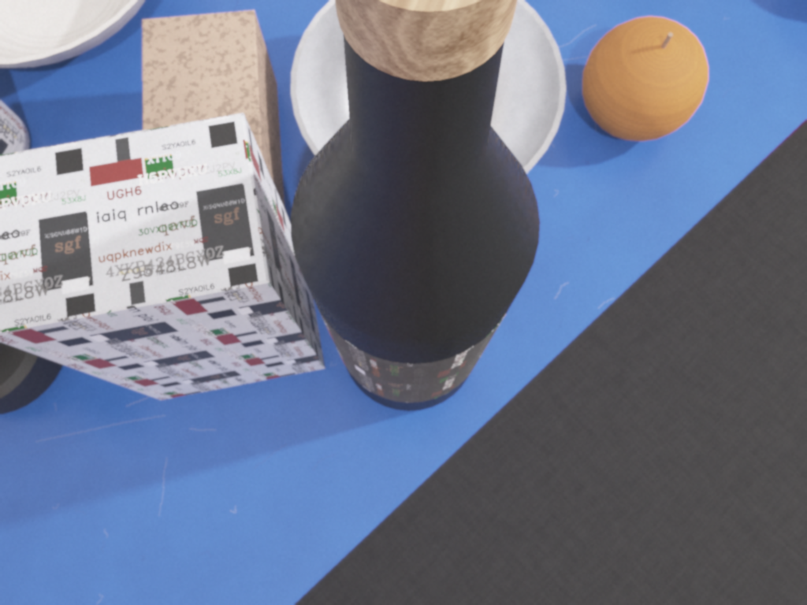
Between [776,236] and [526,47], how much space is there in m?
0.87

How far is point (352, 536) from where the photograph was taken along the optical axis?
0.36 m

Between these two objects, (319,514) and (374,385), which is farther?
(319,514)

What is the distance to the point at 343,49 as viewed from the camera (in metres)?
0.41

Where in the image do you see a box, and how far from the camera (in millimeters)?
(154, 261), 226 millimeters

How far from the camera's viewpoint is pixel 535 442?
1.01 metres

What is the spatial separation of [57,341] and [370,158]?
6.05 inches

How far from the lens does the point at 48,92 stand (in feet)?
1.42

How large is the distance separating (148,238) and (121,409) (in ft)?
0.61

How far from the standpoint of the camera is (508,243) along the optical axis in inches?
7.37

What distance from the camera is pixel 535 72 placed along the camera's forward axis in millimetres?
395

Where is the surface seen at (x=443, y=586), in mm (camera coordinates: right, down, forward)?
(55, 393, 960)

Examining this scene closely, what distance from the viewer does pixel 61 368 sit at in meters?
0.39

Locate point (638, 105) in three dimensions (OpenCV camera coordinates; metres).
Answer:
(0.127, -0.106, 0.375)

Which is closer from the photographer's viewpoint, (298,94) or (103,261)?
(103,261)

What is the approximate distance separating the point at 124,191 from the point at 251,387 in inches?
6.86

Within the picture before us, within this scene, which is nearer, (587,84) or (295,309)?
(295,309)

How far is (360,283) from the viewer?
0.611 feet
